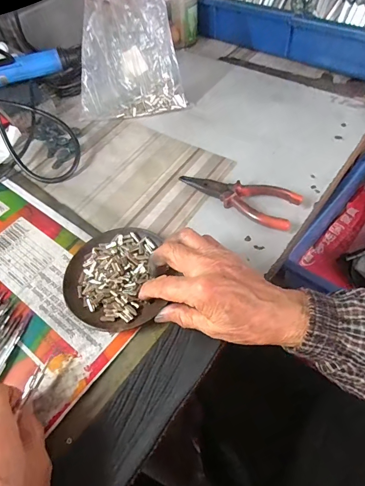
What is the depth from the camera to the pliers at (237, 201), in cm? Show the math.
Opposite edges: (179, 178), (303, 200)
Real span parallel to the image plane ≈ 15.2 cm
Apparent span = √((303 − 179)² + (200 − 178)²) = 126 px
Focal length ≈ 340 px
Depth = focal length × real span / apparent span = 340 × 15.2 / 126 = 41.0 cm
